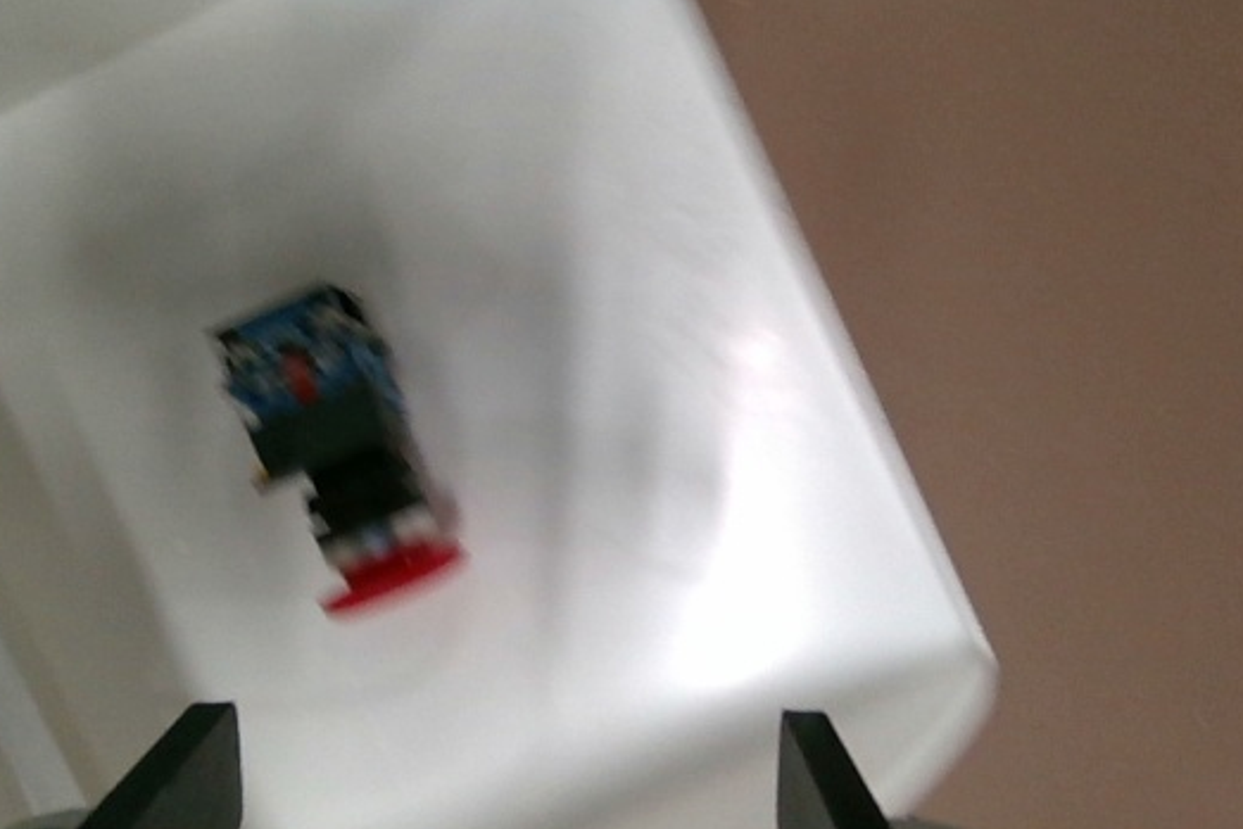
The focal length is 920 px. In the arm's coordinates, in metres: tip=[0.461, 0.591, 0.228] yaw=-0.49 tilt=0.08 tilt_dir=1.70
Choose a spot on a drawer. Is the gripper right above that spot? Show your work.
Drawer: at (761, 302)
Going straight down, the gripper lands at: (553, 591)
Error right in the picture ≈ 0.059 m
Error up in the picture ≈ 0.081 m
Picture right, in the arm's axes = (cos(yaw), sin(yaw)) = (cos(-0.49), sin(-0.49)) = (0.882, -0.471)
Picture up, in the arm's axes = (-sin(yaw), cos(yaw)) = (0.471, 0.882)
Move = error right × picture right + error up × picture up = 0.059 × (0.882, -0.471) + 0.081 × (0.471, 0.882) = (0.090, 0.044) m
Target = tip + move = (0.461, 0.591) + (0.090, 0.044) = (0.551, 0.635) m
Length of the move = √(0.090² + 0.044²) = 0.100 m
Lined up (within 0.02 m)? 0.100 ≥ 0.02, so no
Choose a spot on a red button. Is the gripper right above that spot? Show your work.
Red button: at (343, 471)
Going straight down, the gripper lands at: (553, 591)
Error right in the picture ≈ -0.052 m
Error up in the picture ≈ 0.038 m
Picture right, in the arm's axes = (cos(yaw), sin(yaw)) = (cos(-0.49), sin(-0.49)) = (0.882, -0.471)
Picture up, in the arm's axes = (-sin(yaw), cos(yaw)) = (0.471, 0.882)
Move = error right × picture right + error up × picture up = -0.052 × (0.882, -0.471) + 0.038 × (0.471, 0.882) = (-0.028, 0.058) m
Target = tip + move = (0.461, 0.591) + (-0.028, 0.058) = (0.433, 0.649) m
Length of the move = √((-0.028)² + 0.058²) = 0.064 m
Lined up (within 0.02 m)? 0.064 ≥ 0.02, so no
